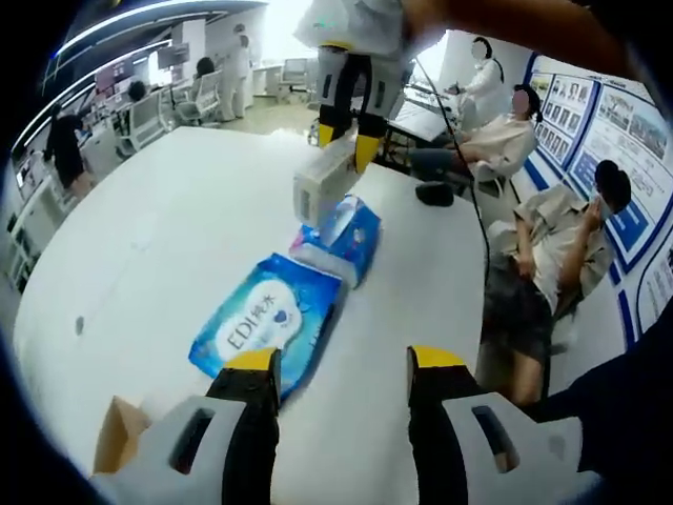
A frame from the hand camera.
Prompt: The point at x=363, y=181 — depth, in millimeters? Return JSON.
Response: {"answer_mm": 466}

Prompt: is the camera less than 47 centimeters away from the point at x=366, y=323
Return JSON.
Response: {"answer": true}

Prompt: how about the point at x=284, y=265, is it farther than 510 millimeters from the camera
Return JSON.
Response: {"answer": false}

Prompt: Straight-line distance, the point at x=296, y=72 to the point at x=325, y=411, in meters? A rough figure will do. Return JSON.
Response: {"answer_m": 4.53}

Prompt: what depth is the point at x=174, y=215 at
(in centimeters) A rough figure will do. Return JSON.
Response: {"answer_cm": 34}

